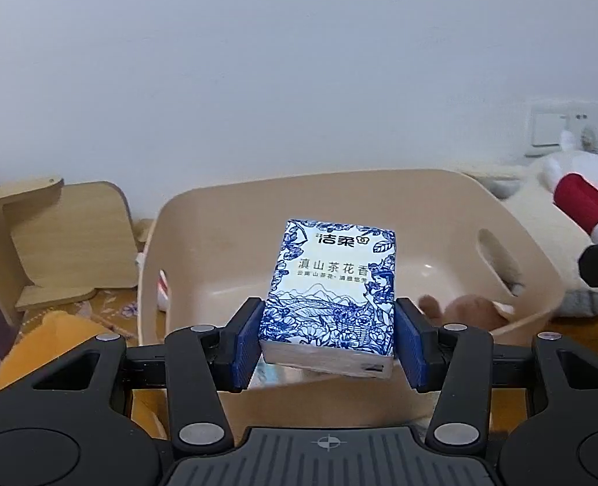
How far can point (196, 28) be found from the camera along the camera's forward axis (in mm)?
443

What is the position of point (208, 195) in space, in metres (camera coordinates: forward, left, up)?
(0.373, 0.079, 0.041)

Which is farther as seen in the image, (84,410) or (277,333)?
(277,333)

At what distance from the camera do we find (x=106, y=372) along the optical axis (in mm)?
82

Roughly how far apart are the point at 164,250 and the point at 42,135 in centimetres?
26.9

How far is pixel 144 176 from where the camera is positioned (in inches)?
20.07

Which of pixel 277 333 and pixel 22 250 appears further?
pixel 22 250

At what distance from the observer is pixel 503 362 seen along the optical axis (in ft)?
0.299

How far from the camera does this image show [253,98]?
49.6cm

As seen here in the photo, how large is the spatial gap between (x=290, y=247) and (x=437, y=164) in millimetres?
484

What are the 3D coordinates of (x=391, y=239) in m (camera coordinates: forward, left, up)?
(0.164, -0.035, 0.001)

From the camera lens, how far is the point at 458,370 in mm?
83

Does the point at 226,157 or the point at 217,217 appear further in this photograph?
the point at 226,157

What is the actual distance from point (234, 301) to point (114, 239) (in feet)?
0.537

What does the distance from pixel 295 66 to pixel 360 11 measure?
10.7cm

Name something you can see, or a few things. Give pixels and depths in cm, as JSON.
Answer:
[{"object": "beige container", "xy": [528, 254], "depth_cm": 32.3}, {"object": "blue-and-white tissue pack", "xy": [331, 295], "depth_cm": 14.2}, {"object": "orange plush", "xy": [42, 347], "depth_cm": 26.3}, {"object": "wooden stand", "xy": [42, 243], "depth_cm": 47.2}]

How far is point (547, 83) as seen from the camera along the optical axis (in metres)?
0.562

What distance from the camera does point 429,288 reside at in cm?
44.0
